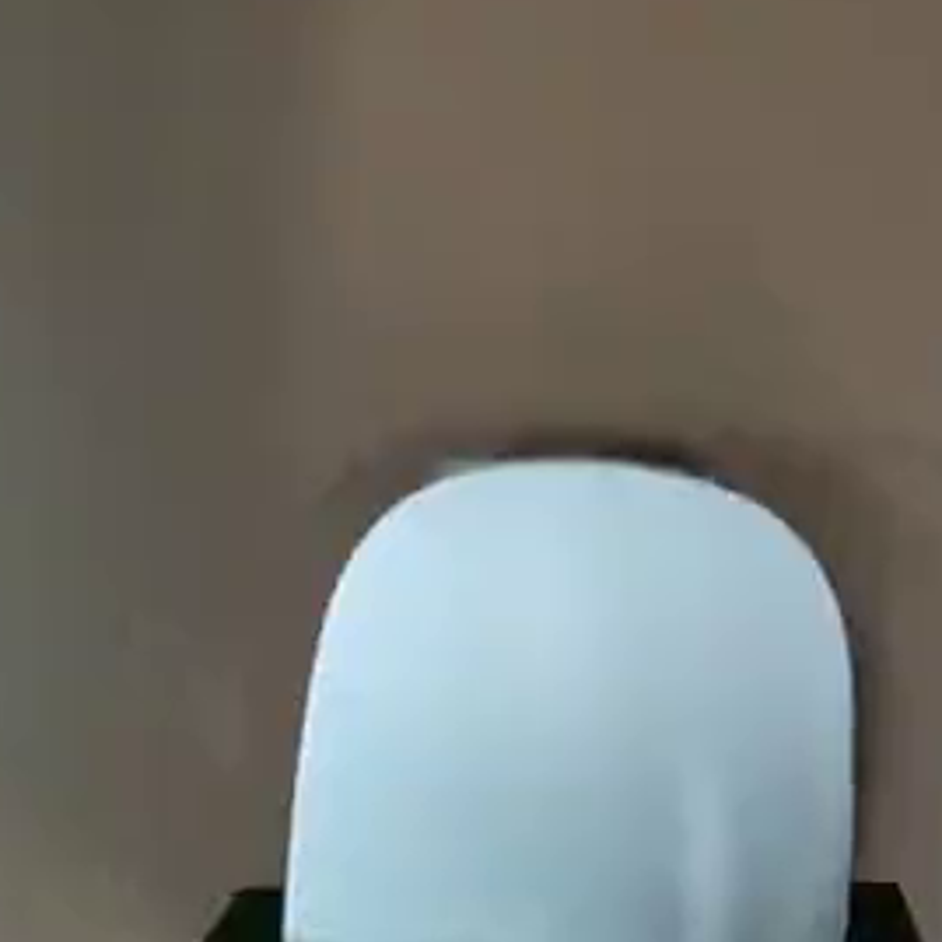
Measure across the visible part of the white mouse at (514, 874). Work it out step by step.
True size ≈ 5.6 cm
Edges: (290, 869), (846, 883)
Size in pixels = √((846 - 290)² + (883 - 869)²) = 556 px
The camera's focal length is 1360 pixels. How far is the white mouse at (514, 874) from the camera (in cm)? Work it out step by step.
Distance = focal length · true size / size in pixels = 1360 · 5.6 / 556 = 13.7 cm
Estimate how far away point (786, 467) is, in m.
0.15
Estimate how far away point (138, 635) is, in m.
0.15
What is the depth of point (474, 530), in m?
0.14
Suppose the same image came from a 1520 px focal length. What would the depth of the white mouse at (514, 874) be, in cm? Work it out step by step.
Distance = focal length · true size / size in pixels = 1520 · 5.6 / 556 = 15.3 cm
